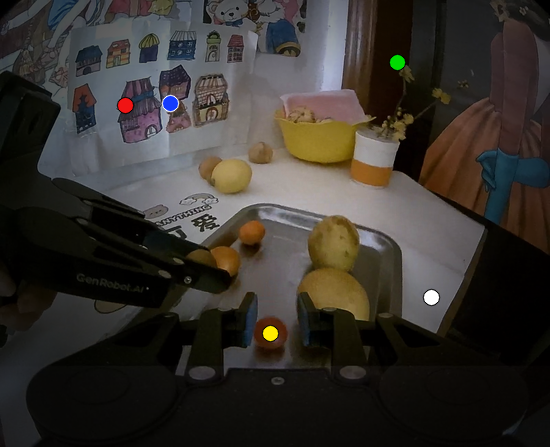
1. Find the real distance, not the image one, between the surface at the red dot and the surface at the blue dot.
Around 3.2 in.
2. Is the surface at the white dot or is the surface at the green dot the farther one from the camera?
The surface at the green dot.
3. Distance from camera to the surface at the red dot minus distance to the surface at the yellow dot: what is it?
Around 6.3 in.
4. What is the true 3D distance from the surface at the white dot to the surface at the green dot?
Around 24.6 in.
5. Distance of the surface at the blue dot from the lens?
Around 14.7 in.
